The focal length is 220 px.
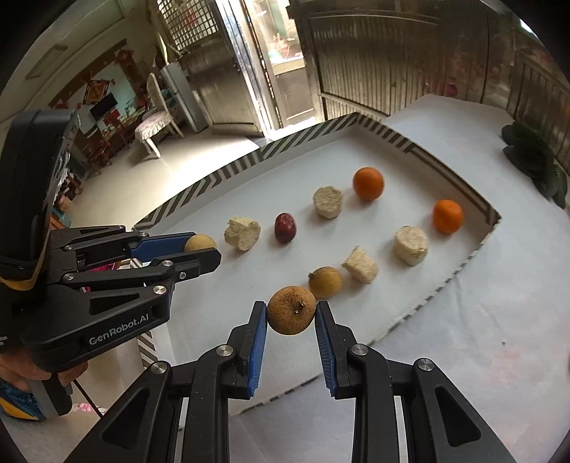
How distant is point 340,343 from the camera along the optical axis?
0.082 m

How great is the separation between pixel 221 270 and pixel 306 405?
139 millimetres

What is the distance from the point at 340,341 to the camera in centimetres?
8.3

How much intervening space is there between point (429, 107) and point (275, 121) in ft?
5.633

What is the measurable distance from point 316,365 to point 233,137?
2.218 meters

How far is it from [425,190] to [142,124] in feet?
9.682

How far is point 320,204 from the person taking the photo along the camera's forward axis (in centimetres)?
19.3

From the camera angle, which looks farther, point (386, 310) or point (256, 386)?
point (386, 310)

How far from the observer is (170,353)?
0.166m

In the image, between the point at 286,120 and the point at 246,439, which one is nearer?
the point at 246,439

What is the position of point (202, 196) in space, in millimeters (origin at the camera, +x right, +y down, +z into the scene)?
(-99, -66, 240)

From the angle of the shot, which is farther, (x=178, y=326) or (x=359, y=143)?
(x=359, y=143)

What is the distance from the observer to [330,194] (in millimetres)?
192

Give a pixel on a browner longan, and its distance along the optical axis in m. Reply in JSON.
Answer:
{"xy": [291, 310], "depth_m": 0.110}

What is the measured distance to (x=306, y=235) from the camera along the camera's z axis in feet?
0.654

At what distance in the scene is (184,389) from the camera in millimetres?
62

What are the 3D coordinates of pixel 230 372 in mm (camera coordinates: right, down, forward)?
(-20, 43, 70)

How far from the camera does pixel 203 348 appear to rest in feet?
0.541
